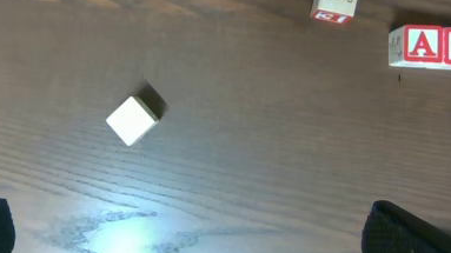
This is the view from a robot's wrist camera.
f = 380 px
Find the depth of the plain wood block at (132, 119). 12.6 inches
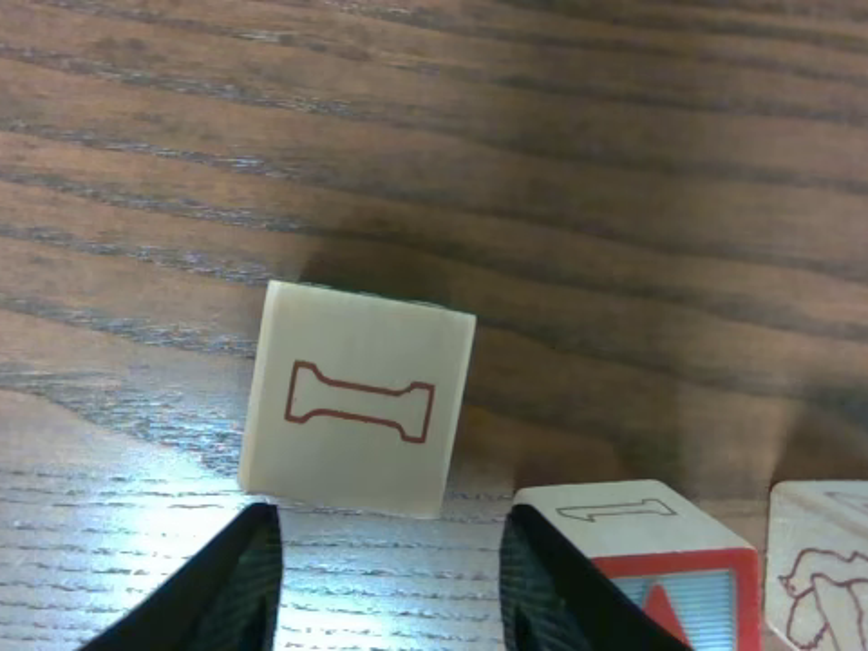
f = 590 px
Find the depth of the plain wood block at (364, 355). 3.2 inches
